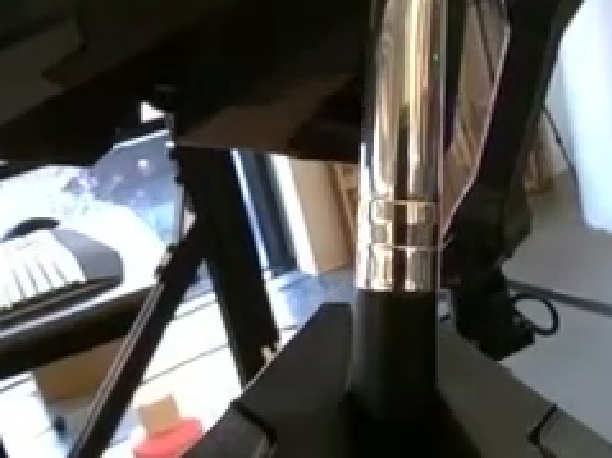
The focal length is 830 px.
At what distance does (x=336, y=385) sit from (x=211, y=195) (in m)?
0.57

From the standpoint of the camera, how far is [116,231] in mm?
1372

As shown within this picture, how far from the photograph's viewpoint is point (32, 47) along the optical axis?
0.09 metres

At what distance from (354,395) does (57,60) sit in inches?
1.99

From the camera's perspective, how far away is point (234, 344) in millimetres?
683

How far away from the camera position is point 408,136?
0.253ft

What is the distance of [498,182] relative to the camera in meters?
0.76

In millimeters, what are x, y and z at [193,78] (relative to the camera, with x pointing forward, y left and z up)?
(132, 18, 24)

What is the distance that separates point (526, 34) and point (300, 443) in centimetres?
65.1

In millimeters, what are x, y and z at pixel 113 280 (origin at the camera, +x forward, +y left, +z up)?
(1117, 260, -68)

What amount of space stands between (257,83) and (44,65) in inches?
1.32

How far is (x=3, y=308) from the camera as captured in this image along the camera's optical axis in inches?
42.69

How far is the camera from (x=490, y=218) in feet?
2.55

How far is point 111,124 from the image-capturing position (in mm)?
153

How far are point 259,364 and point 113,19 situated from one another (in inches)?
24.42

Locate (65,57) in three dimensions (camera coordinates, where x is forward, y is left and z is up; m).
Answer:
(0.093, 0.028, 0.020)

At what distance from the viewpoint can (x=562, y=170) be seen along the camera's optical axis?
13.278ft

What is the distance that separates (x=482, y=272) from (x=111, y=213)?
878mm
